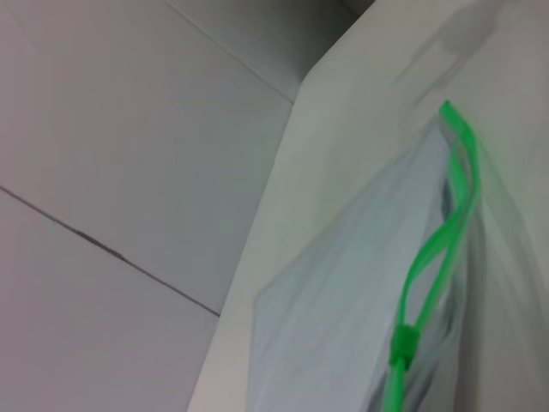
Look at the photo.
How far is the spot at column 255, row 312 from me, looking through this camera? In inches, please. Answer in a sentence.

Relative to the camera, the spot at column 255, row 312 sits at a depth of 18.8 inches.

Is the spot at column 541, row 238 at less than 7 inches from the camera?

no

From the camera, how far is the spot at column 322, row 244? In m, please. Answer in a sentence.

The spot at column 322, row 244 lies at roughly 0.440 meters from the camera.

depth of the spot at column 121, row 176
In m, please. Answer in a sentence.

The estimated depth of the spot at column 121, row 176 from the camera is 0.570 meters.

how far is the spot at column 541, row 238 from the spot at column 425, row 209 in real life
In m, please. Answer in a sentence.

Measured in 3D, the distance from the spot at column 425, row 209 to the spot at column 541, row 238 is 0.098 meters.

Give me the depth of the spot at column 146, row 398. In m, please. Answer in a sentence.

The distance between the lens and the spot at column 146, row 398 is 0.477 meters.

